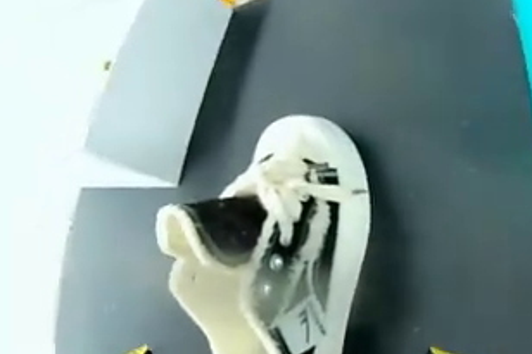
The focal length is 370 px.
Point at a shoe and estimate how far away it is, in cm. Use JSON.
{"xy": [268, 254], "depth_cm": 22.4}
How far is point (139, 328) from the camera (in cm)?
44.3
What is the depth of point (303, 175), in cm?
25.5
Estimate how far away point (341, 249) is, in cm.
26.5
